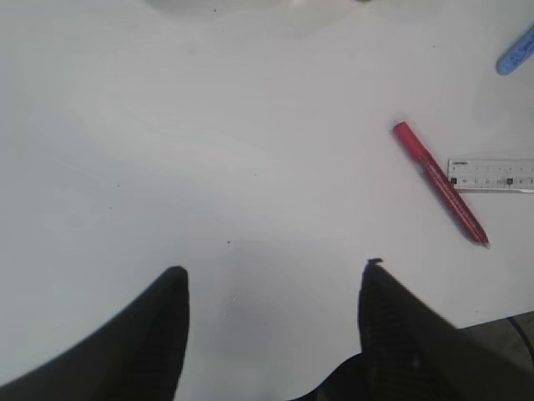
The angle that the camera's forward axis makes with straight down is 11°.
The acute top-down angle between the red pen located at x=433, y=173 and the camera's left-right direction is 51°.
